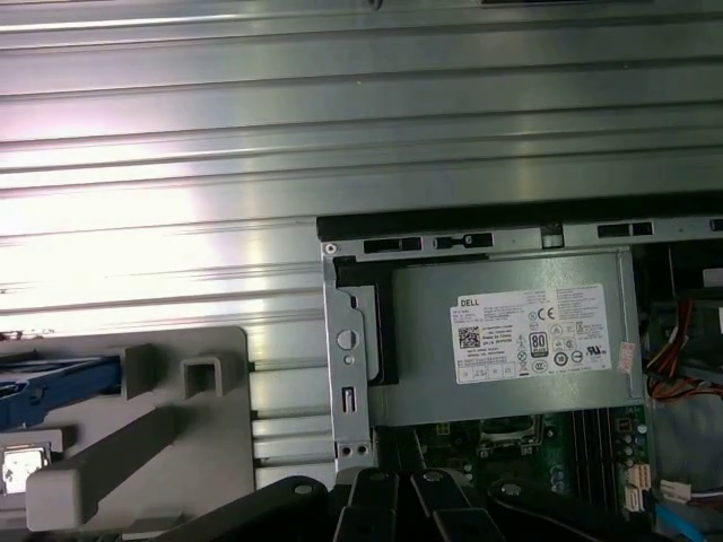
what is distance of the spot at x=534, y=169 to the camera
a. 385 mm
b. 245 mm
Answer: a. 385 mm
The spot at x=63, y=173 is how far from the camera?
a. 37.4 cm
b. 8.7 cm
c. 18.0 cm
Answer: a. 37.4 cm
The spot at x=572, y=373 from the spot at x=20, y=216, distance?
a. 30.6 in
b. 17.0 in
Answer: b. 17.0 in
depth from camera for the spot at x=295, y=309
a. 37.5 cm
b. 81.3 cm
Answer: a. 37.5 cm
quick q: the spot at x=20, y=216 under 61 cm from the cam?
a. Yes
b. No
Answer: a. Yes
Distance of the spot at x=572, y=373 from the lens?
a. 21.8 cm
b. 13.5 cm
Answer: a. 21.8 cm
